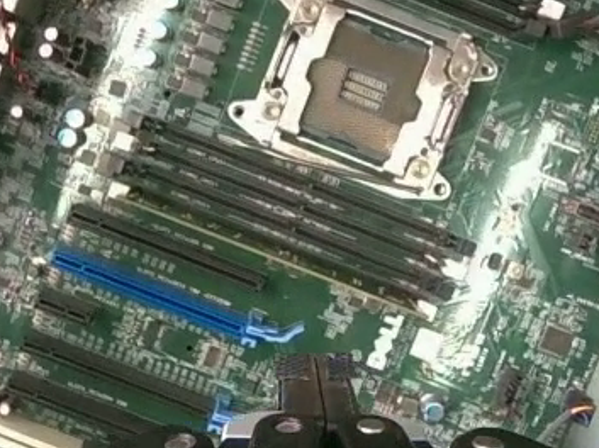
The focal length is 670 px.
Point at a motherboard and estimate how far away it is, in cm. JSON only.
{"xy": [301, 121], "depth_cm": 29.3}
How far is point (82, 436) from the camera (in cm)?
30.4
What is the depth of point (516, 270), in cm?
29.7
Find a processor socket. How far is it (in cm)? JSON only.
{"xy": [365, 85], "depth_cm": 29.3}
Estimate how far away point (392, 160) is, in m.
0.292
